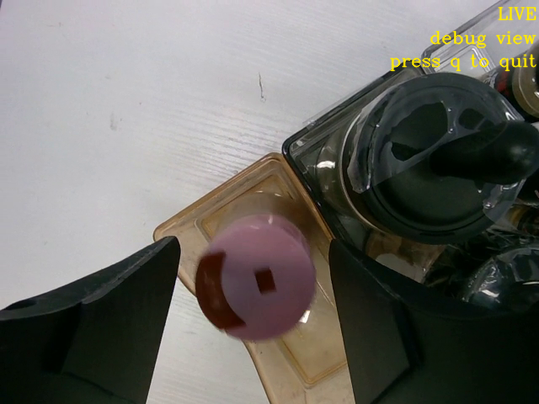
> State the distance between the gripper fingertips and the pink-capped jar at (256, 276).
Approximately 3.0 centimeters.
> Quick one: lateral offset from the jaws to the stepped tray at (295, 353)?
2.7 centimeters to the right to line up with the stepped tray at (295, 353).
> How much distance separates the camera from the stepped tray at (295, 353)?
Around 23.7 centimeters.
